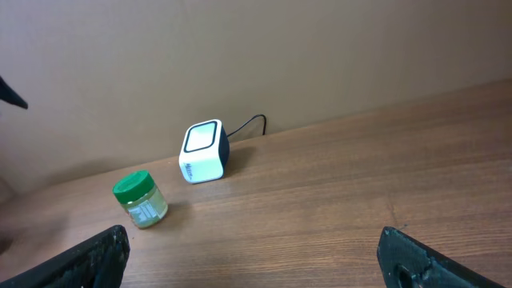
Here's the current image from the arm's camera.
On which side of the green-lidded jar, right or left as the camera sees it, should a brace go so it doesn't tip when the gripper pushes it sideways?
left
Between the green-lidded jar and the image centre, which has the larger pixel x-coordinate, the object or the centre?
the centre
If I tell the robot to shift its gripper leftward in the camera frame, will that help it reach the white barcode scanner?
yes
